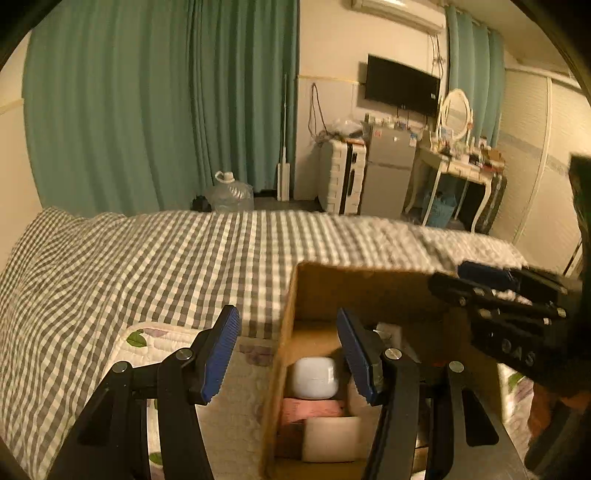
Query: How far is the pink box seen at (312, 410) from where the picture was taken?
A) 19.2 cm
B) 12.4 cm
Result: A
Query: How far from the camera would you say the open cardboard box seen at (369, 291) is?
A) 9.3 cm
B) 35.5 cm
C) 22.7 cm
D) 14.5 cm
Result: C
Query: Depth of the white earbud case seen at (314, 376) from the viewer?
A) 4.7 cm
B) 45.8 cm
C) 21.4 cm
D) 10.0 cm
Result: C
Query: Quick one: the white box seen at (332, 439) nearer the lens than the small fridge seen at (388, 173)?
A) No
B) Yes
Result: B
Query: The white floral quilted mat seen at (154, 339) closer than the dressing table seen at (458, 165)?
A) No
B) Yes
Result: B
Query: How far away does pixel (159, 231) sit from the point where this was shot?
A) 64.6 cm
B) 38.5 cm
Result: B
